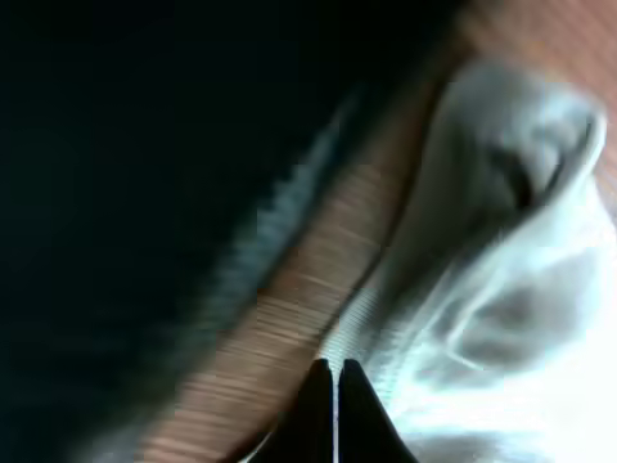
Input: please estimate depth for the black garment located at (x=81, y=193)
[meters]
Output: 0.087
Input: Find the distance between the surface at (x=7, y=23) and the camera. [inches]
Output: 2.9
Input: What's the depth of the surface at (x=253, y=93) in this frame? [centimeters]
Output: 8.5
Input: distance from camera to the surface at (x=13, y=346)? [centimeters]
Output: 9.9
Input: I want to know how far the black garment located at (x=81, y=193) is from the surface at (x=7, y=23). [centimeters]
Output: 3.1
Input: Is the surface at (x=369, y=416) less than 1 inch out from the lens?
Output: No
